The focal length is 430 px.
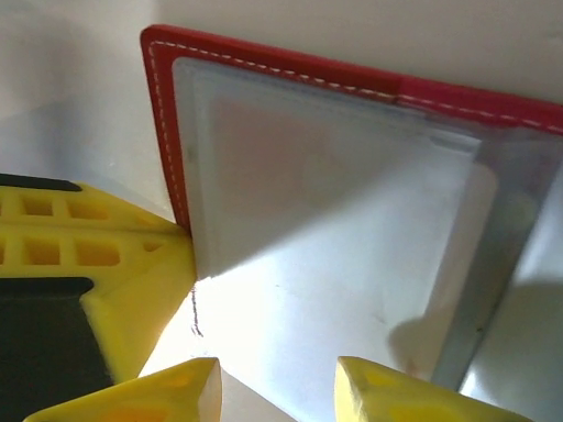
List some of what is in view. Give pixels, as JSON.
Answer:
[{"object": "clear sleeve", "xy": [319, 212]}]

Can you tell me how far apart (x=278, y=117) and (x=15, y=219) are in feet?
0.230

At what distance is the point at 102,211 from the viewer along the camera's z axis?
120 millimetres

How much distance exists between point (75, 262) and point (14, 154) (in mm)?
116

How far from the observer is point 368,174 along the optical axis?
7.4cm

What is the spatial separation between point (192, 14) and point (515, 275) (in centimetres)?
7.8

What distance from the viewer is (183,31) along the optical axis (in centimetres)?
9.2

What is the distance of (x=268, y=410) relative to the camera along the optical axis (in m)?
0.153

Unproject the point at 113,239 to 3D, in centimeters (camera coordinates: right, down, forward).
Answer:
(-4.2, 0.7, 10.8)

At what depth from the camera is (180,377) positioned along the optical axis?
79 mm

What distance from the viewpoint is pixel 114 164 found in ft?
0.449

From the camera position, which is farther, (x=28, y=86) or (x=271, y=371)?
(x=28, y=86)

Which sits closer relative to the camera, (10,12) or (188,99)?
(188,99)

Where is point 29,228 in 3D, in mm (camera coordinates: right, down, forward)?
(-60, 4, 101)

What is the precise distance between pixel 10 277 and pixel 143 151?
0.167ft

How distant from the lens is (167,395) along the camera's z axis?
71mm

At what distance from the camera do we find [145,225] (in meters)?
0.119

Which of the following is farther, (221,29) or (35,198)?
(35,198)
